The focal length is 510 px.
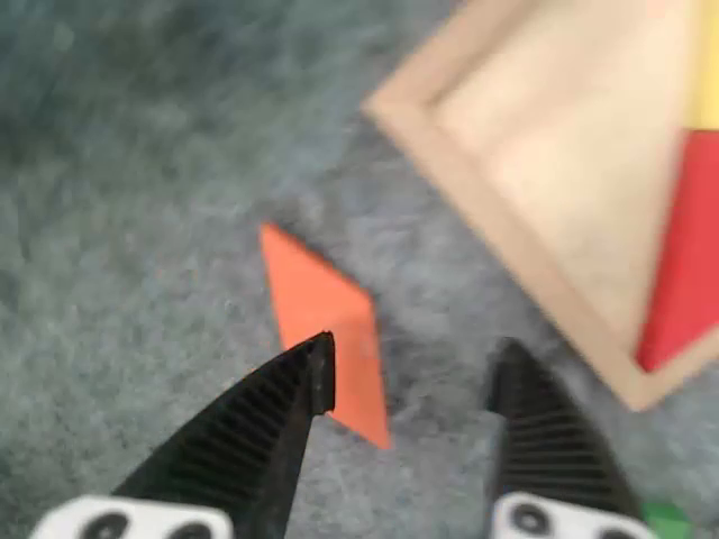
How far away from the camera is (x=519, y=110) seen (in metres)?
0.132

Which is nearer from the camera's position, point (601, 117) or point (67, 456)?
point (601, 117)

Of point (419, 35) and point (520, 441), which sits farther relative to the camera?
point (419, 35)

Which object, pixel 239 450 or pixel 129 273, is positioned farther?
pixel 129 273

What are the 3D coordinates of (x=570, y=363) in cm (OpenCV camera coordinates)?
(6.6, 3.0, 15.6)

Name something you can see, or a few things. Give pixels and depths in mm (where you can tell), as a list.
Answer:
- red triangle (684, 258): 138 mm
- orange parallelogram (326, 327)

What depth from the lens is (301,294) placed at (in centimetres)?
13.7

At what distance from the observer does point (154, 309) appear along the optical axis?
143 mm

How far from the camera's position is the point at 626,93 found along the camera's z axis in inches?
5.23

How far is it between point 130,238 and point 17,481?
88 mm

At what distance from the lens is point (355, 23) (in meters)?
0.125

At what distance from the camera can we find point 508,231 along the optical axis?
133 millimetres

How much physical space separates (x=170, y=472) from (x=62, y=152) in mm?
90

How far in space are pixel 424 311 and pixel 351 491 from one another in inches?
2.55

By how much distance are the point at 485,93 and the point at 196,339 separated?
0.103 metres

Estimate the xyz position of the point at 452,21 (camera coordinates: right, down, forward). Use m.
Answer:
(0.023, -0.056, 0.119)

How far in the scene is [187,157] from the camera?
0.432ft

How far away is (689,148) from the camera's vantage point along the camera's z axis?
5.29 inches
